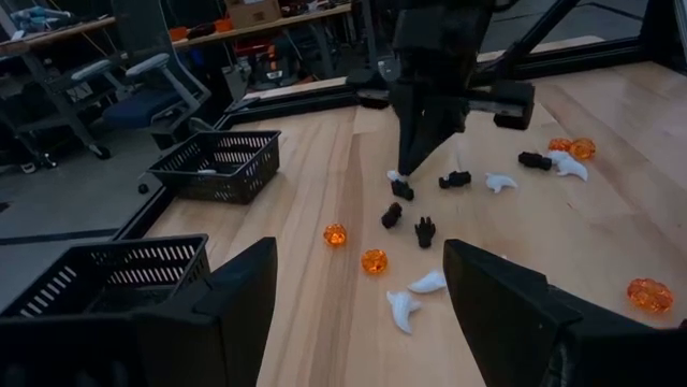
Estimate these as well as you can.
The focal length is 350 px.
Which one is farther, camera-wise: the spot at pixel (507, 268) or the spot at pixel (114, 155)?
The spot at pixel (114, 155) is more distant.
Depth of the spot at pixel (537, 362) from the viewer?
Approximately 0.07 m.
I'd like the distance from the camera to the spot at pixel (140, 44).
It's 2.15 m away.
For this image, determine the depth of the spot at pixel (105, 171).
Somewhere near 2.84 m.
